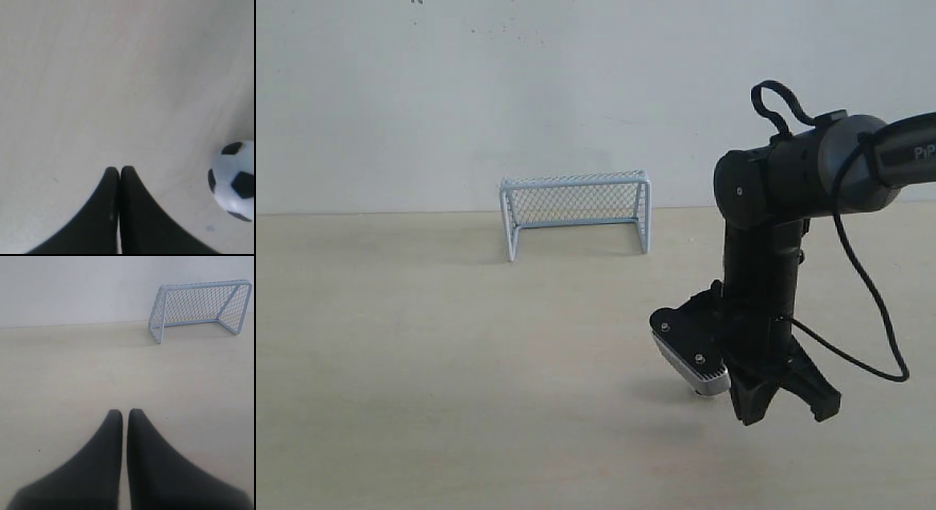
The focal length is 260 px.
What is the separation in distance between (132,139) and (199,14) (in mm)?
69

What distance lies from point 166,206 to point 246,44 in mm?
94

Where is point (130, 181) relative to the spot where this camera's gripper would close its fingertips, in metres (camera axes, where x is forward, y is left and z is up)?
(-0.020, -0.004, 0.006)

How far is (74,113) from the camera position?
139 millimetres

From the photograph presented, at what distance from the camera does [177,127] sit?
134mm

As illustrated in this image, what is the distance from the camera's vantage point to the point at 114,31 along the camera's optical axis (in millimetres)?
122

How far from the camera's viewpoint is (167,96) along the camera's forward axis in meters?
0.130

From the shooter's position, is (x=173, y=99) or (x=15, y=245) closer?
(x=173, y=99)

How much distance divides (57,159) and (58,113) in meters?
0.028

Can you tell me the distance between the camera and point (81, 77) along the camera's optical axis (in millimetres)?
132

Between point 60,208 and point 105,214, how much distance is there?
0.093 meters

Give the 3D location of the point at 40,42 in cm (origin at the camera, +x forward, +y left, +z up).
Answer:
(12.9, 4.3, 4.2)

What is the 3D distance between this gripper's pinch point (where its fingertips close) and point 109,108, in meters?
0.040

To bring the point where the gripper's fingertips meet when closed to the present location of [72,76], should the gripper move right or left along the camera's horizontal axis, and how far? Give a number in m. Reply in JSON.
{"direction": "left", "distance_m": 0.025}

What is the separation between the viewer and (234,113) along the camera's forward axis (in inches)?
5.05

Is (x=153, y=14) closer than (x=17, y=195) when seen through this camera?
Yes

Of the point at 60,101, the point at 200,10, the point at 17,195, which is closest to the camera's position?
the point at 200,10

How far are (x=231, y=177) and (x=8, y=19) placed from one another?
127 millimetres

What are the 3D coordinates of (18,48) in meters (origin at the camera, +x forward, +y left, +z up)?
(0.131, 0.055, 0.040)

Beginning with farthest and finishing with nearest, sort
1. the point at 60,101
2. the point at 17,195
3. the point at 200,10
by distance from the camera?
the point at 17,195 > the point at 60,101 > the point at 200,10

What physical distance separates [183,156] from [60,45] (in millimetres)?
85

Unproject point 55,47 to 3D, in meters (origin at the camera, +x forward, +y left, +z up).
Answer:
(0.129, 0.036, 0.040)

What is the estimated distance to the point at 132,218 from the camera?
7.7 centimetres

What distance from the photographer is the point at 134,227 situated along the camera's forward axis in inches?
2.85

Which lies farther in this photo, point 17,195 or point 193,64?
point 17,195

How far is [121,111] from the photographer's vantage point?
0.445 feet

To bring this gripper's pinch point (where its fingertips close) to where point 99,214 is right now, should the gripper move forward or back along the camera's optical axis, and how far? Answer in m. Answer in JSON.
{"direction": "back", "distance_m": 0.043}
